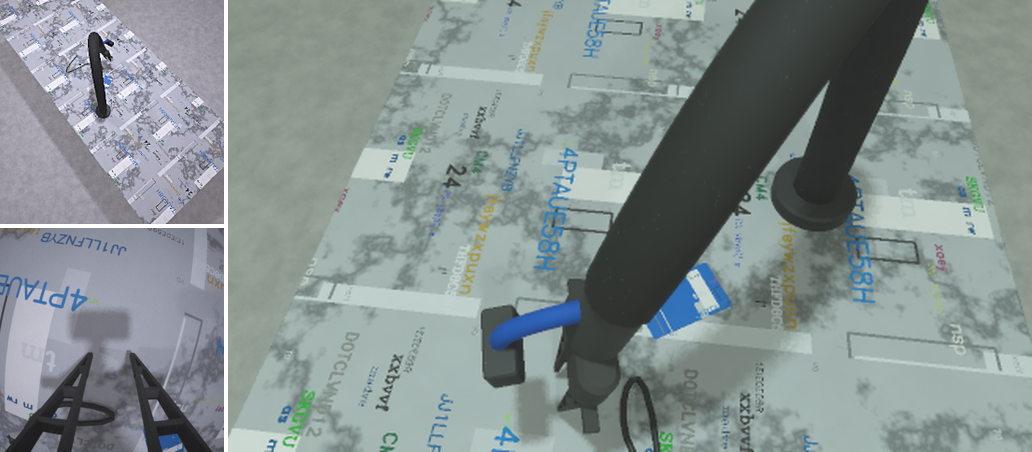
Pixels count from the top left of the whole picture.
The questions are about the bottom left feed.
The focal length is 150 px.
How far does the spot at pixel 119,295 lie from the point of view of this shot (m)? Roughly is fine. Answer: The camera is 0.13 m from the spot at pixel 119,295.
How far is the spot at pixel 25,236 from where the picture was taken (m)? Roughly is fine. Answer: Looks like 0.12 m.
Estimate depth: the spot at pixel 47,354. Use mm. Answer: 131 mm.
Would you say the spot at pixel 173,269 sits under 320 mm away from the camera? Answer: Yes
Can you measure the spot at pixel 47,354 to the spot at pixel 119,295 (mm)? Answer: I'd say 88 mm.
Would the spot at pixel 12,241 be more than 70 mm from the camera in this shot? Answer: Yes
